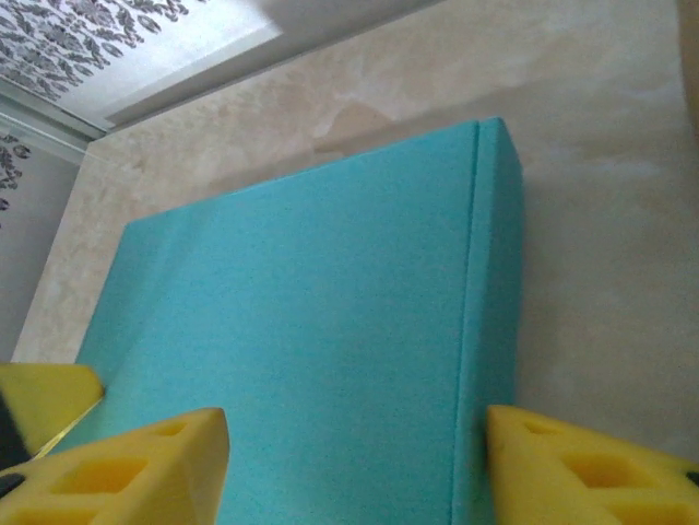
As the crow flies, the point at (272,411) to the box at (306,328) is 27 millimeters.
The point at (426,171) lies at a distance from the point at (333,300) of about 44 millimeters.
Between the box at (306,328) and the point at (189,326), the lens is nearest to the box at (306,328).
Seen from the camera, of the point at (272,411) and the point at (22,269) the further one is the point at (22,269).
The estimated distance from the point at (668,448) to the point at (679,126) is 82 millimeters.
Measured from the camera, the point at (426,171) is 115 millimeters away.
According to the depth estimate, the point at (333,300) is 123 millimeters from the camera.
